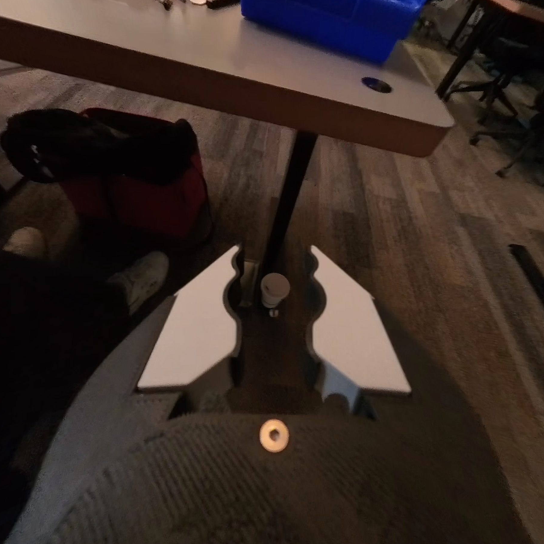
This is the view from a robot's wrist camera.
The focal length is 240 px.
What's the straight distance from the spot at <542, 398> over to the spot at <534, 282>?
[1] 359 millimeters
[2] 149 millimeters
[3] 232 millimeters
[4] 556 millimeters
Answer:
4
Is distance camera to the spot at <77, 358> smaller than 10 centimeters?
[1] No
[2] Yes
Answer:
1
